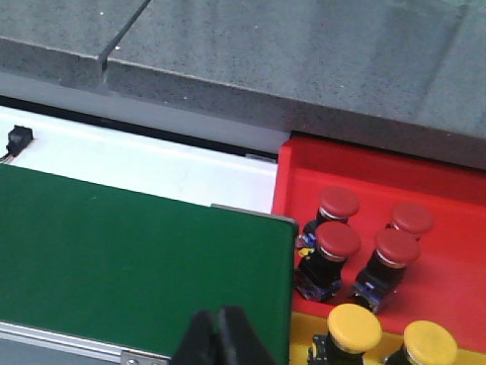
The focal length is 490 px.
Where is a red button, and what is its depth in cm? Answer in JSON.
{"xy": [337, 237], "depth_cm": 40.3}
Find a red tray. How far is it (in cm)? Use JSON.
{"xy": [468, 284], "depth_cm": 48.8}
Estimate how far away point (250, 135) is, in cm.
58.5
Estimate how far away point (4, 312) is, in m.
0.327
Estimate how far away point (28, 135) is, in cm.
55.8
